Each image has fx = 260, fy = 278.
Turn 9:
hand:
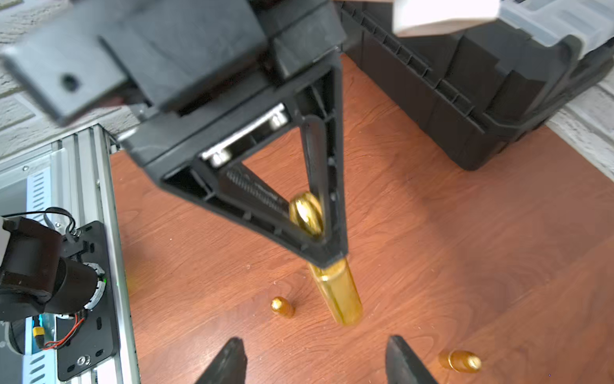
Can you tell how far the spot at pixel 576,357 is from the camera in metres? 0.286 metres
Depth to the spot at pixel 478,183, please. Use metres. 0.400 metres
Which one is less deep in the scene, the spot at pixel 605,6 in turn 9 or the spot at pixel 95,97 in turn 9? the spot at pixel 95,97 in turn 9
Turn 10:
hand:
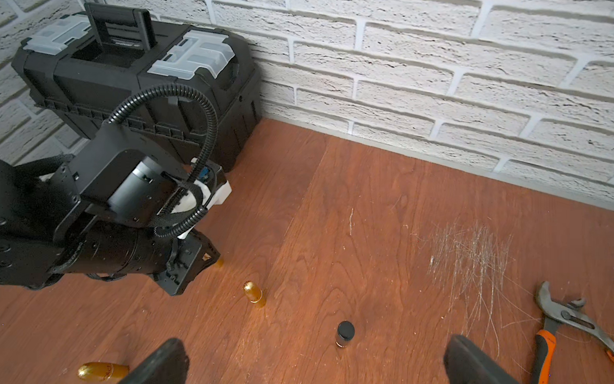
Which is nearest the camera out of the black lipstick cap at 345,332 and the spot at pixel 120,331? the black lipstick cap at 345,332
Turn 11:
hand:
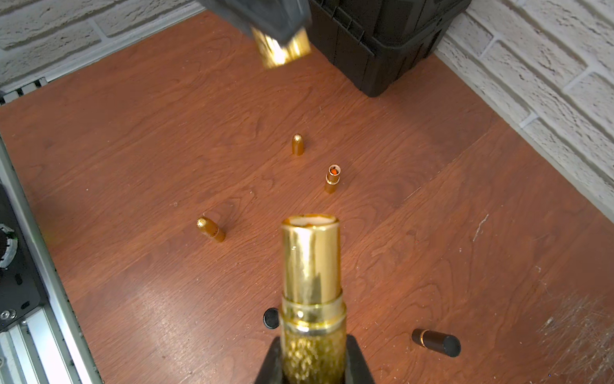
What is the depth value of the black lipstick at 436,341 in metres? 0.277 metres
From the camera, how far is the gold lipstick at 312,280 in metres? 0.067 metres
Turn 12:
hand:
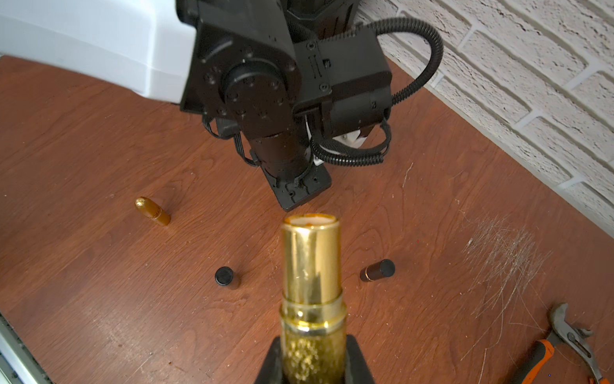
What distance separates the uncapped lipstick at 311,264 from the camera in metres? 0.067 metres
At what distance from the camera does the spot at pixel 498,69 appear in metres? 0.454 metres
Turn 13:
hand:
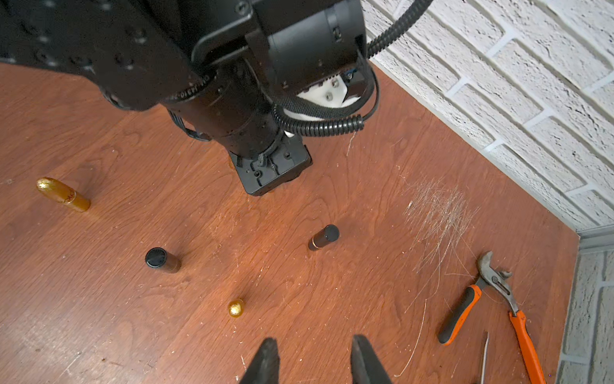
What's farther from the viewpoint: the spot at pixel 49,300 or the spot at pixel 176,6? the spot at pixel 49,300
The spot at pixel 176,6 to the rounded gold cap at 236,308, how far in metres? 0.250 metres
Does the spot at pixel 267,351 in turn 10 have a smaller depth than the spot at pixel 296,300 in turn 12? nope
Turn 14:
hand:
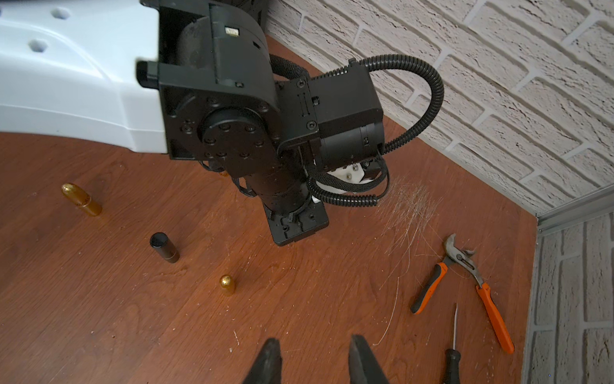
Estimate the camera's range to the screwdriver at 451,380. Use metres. 0.382 metres
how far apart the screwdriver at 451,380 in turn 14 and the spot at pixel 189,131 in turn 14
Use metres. 0.474 metres
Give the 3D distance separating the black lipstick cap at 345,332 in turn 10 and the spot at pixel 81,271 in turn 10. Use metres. 0.264 metres
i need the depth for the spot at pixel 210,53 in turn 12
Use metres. 0.137 metres
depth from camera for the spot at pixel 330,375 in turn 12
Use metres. 0.068 metres
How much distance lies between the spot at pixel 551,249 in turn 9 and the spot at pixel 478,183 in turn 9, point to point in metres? 0.123 metres
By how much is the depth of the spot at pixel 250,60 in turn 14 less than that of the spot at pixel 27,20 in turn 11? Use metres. 0.327 metres
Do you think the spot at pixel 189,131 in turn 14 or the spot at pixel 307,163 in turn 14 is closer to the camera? the spot at pixel 189,131 in turn 14
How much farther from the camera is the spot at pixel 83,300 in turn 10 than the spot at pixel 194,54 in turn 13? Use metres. 0.302 metres
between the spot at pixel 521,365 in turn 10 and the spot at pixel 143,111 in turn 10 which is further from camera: the spot at pixel 143,111 in turn 10
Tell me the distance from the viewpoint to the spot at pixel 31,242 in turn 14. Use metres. 0.372 metres
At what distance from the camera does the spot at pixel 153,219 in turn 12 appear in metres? 0.355 metres
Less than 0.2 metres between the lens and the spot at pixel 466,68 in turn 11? nope
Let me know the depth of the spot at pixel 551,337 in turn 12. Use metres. 0.365 metres
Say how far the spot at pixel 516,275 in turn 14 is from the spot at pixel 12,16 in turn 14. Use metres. 0.704 metres
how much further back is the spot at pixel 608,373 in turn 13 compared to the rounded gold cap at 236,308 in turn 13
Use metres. 0.116 metres
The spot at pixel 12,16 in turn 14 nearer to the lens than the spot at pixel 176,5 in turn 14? yep
